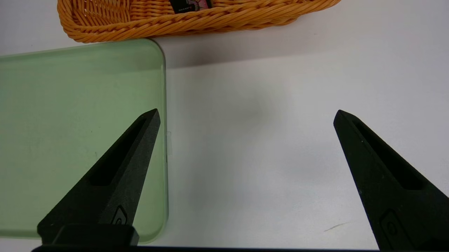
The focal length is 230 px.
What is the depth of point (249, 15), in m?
0.21
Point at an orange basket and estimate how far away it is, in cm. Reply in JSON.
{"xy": [128, 23], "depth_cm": 22.5}
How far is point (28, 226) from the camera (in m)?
0.33
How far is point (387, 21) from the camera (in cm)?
26.8
